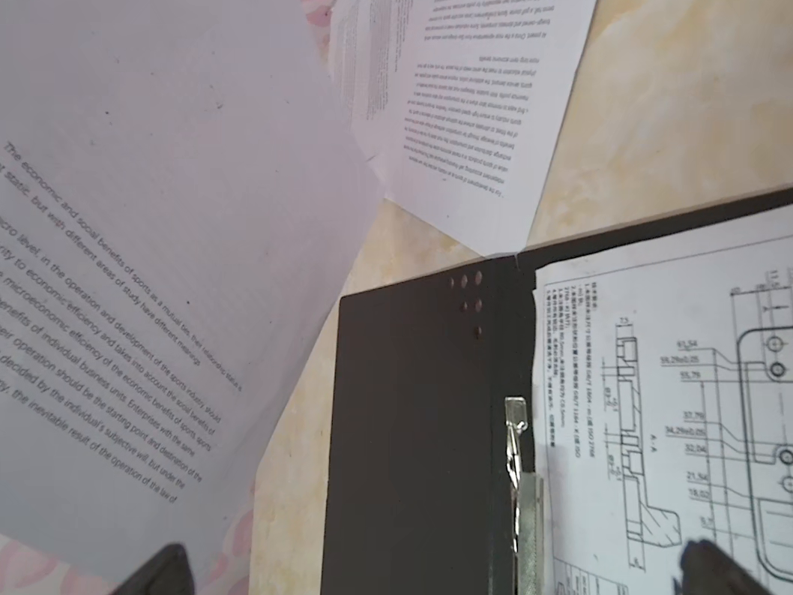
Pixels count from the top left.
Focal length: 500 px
(1) In this picture, the metal spine clip located at (525, 535) is left of the gripper or right?
a) right
b) left
Solution: a
(2) Move the end effector until it points at the text sheet located at (68, 268) — how far in each direction, sideways and vertical?
a) left 12.1cm / up 1.6cm
b) right 12.1cm / up 1.6cm
Solution: a
(3) Is the text sheet located at (68, 268) still farther away than 4cm along the line the tool tip is pointing?
a) Yes
b) No
Solution: a
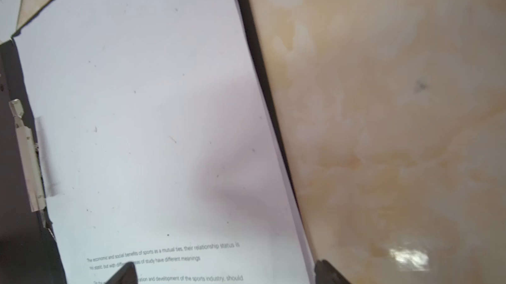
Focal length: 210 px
(4) In this picture, the metal clip located at (26, 153) is left of the gripper or right?
a) right
b) left
Solution: b
(5) Is the metal clip located at (26, 153) still farther away than 8.5cm along the line the tool tip is pointing?
a) Yes
b) No
Solution: a
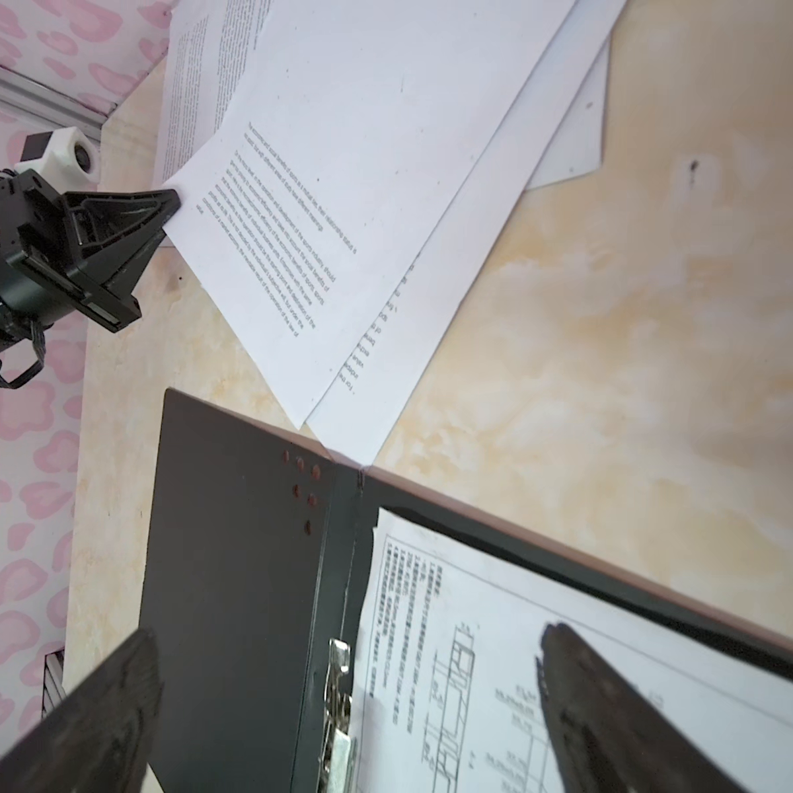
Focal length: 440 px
(6) Is the metal spine clip located at (340, 685) still farther away than 3.3cm along the line the tool tip is pointing?
a) No
b) Yes
Solution: b
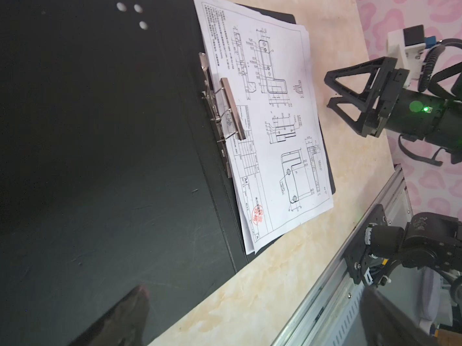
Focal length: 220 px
(7) Is the metal spine clip located at (233, 110) still farther away than 10cm along the line the tool tip is pointing?
a) Yes
b) No
Solution: a
